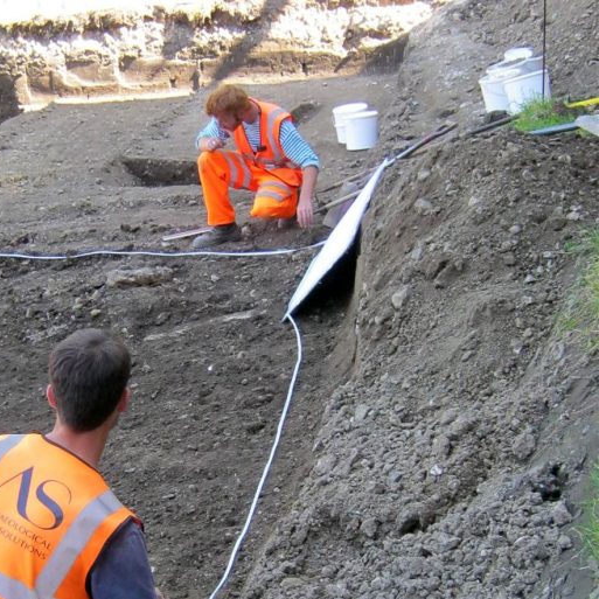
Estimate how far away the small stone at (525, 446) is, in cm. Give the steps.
Endpoints: (523, 433), (523, 460)
Actual size ≈ 8.0 cm
Size in the image = 460 - 433 = 27 px
Focal length ≈ 960 px
Distance from the camera = focal length × actual size / size in the image = 960 × 8.0 / 27 = 284.4 cm
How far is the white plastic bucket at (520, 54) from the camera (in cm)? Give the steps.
Endpoints: (503, 55), (533, 51)
Actual size ≈ 22.3 cm
Size in the image = √((533 - 503)² + (55 - 51)²) = 30 px
Distance from the camera = focal length × actual size / size in the image = 960 × 22.3 / 30 = 713.6 cm
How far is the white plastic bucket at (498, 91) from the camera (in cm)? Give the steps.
Endpoints: (495, 72), (495, 111)
Actual size ≈ 26.2 cm
Size in the image = 111 - 72 = 39 px
Distance from the camera = focal length × actual size / size in the image = 960 × 26.2 / 39 = 644.9 cm
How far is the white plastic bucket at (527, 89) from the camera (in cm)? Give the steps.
Endpoints: (506, 97), (550, 86)
Actual size ≈ 28.1 cm
Size in the image = √((550 - 506)² + (97 - 86)²) = 45 px
Distance from the camera = focal length × actual size / size in the image = 960 × 28.1 / 45 = 599.5 cm
